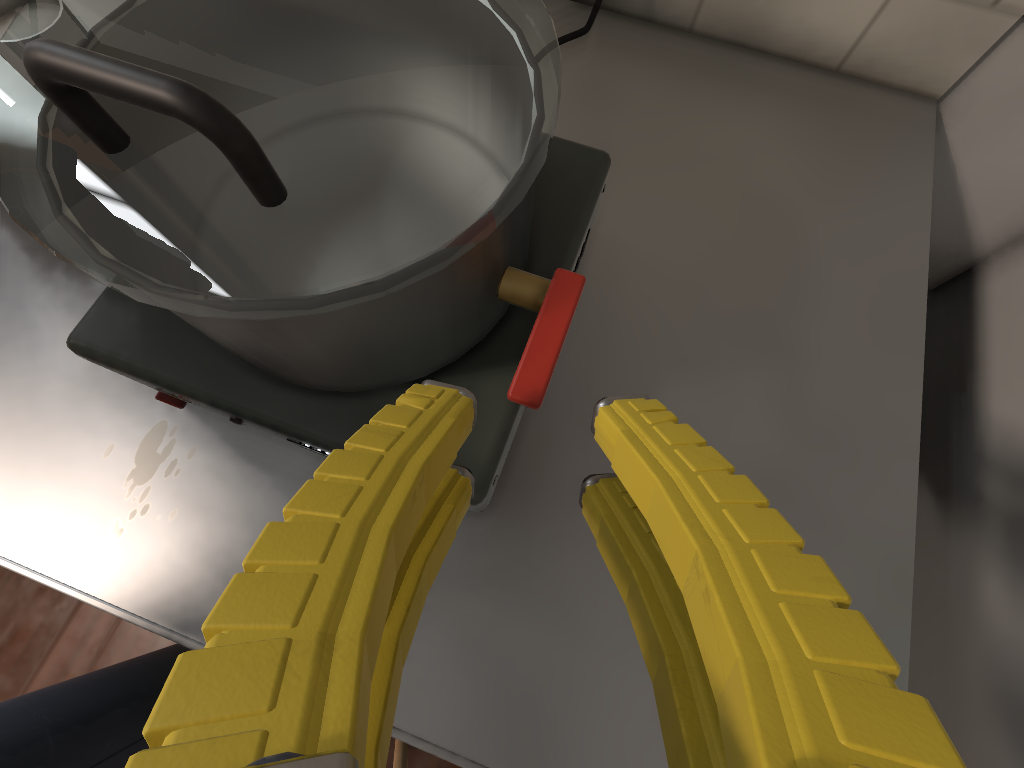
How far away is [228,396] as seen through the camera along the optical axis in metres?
0.232

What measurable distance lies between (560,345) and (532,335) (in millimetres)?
12

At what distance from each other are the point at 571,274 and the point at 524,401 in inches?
2.36

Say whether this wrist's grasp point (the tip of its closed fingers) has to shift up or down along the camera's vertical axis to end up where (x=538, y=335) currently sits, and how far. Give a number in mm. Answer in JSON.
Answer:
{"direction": "up", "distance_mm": 43}

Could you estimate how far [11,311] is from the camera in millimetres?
330

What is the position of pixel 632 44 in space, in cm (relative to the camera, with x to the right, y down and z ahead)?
(12.3, -34.5, 44.7)

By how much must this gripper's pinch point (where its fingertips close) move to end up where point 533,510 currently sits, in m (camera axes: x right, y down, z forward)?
(0.008, 0.061, 0.149)

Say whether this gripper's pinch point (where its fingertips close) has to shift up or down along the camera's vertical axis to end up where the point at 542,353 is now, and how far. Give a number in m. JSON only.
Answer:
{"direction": "up", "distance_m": 0.036}

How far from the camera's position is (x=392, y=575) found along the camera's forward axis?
0.084 m

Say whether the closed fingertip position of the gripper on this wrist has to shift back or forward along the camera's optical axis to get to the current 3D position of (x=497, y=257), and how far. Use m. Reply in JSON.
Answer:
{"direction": "forward", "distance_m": 0.047}

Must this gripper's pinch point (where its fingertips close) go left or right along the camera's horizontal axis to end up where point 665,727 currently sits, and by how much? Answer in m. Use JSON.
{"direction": "right", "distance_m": 0.025}

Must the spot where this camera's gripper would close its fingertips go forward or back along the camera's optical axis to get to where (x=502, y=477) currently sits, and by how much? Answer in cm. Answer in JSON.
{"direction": "forward", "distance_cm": 15.6}

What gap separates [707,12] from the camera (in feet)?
1.423

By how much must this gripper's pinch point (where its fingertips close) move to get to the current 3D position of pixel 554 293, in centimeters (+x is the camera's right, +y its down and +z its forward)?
(1.2, -6.1, 3.9)

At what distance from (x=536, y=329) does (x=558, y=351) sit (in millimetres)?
13

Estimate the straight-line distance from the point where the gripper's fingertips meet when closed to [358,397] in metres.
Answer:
0.126

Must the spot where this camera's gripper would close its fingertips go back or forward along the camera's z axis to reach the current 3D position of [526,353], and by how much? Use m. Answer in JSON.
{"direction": "forward", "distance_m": 0.029}

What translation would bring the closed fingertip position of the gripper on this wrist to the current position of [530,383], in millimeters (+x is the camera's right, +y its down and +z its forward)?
(1, -24, 25)

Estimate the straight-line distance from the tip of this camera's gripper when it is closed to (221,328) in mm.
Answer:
130

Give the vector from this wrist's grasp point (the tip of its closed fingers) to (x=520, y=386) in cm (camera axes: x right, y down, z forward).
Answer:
(-0.3, -2.3, 2.5)
